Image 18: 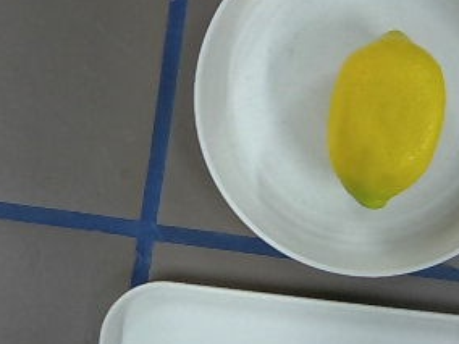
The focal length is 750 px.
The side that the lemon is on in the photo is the right.
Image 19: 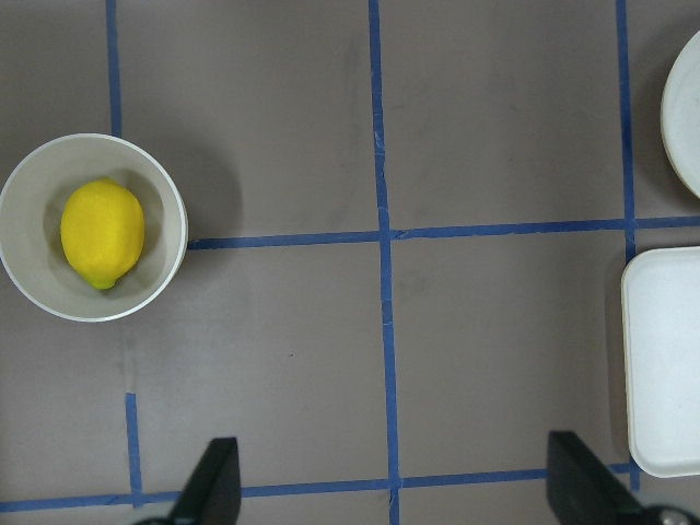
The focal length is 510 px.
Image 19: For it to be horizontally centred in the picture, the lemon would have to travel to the right.
